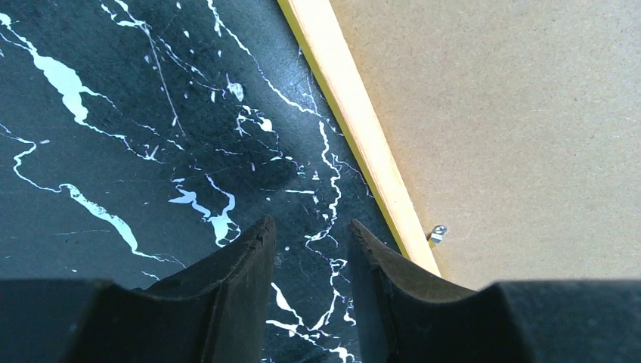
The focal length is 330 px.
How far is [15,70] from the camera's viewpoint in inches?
4.94

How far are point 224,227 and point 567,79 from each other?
0.711ft

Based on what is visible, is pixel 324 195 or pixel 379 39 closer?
pixel 379 39

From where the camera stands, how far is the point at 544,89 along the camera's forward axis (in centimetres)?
18.8

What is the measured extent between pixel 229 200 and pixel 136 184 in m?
0.046

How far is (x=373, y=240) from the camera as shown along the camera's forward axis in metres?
0.113

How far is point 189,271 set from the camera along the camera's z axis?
3.39 inches

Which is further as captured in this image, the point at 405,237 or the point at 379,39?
the point at 405,237

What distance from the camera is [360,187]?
0.199m

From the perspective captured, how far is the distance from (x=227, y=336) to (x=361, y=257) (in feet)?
0.152

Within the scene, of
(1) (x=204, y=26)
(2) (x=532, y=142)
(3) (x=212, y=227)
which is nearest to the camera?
(1) (x=204, y=26)

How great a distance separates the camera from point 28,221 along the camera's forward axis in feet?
0.503

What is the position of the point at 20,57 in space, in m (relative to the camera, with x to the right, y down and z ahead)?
(-0.113, -0.049, 0.124)

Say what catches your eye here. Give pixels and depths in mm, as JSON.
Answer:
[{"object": "small clip", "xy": [436, 232], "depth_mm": 222}]

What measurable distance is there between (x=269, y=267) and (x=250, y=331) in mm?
38

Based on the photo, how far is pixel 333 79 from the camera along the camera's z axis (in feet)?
0.514

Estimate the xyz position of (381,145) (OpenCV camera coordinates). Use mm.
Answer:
(36, -21, 179)

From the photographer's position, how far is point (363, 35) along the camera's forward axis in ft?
0.491
